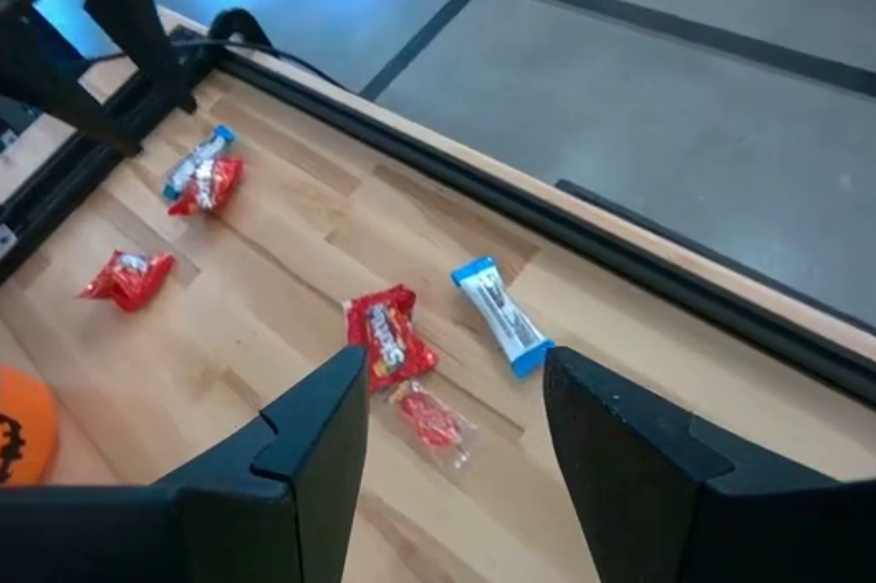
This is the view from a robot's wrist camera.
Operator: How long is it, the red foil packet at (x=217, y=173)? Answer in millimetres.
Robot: 68
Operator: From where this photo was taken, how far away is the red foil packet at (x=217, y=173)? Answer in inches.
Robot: 20.0
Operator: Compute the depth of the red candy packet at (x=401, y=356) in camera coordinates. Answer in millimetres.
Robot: 384
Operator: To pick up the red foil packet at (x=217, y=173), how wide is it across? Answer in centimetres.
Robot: 3.8
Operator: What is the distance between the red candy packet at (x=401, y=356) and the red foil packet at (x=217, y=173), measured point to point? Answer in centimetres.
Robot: 26.7
